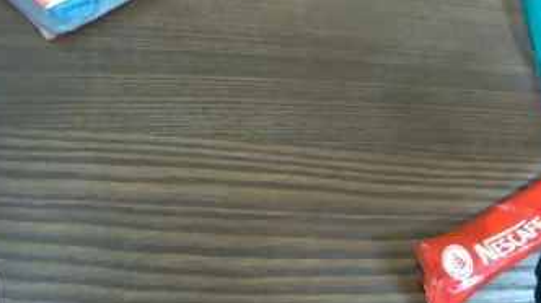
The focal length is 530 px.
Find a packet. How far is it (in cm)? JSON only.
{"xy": [468, 254], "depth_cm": 24.6}
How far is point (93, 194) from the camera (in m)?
0.228
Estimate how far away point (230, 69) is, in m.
0.279
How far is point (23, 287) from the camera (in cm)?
20.3
